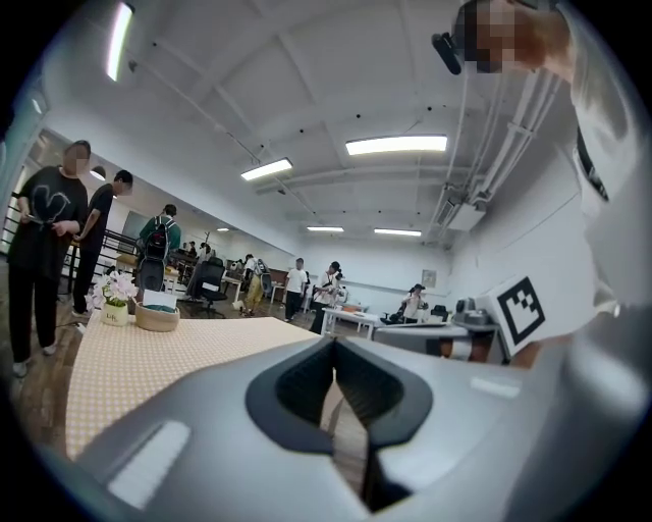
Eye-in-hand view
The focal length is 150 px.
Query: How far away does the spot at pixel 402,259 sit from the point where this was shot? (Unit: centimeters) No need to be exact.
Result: Close to 466 centimeters.
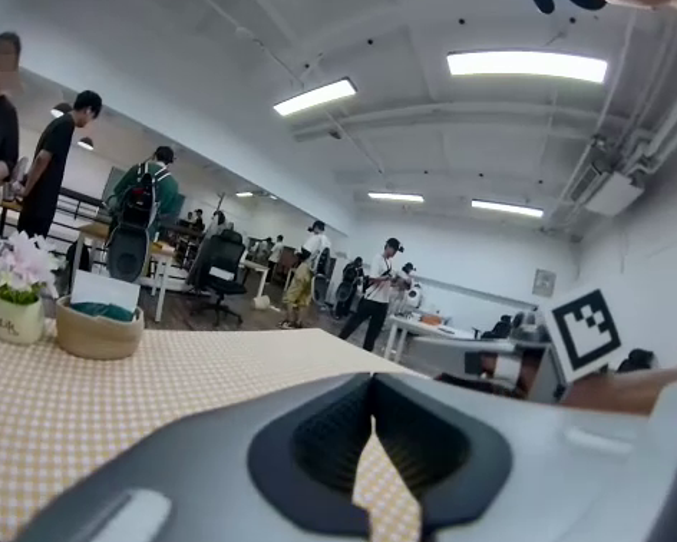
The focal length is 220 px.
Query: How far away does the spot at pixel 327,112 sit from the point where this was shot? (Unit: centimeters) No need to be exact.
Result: Close to 233 centimeters.
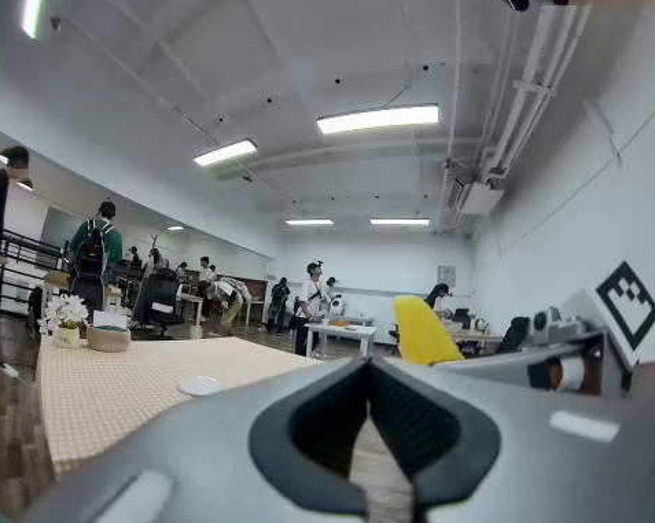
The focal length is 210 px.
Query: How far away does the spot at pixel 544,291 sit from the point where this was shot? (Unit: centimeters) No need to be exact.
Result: Close to 149 centimeters.
